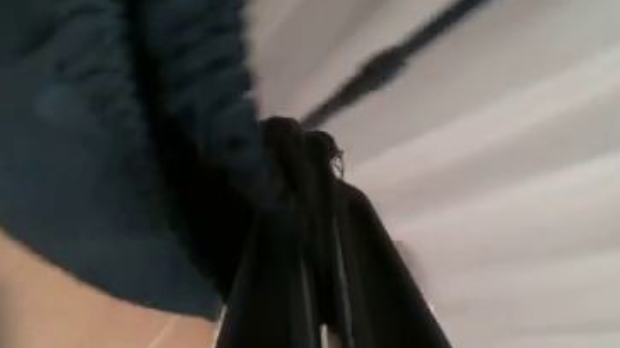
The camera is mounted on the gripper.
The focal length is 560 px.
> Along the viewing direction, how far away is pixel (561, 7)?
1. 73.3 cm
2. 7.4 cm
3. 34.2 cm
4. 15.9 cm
1
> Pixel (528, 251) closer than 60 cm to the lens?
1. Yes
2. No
2
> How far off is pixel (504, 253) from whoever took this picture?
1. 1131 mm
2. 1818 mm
1
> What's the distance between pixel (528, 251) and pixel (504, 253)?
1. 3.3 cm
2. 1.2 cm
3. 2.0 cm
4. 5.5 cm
4
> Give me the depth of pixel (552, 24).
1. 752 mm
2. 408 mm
1
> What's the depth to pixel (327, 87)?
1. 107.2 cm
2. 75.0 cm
1
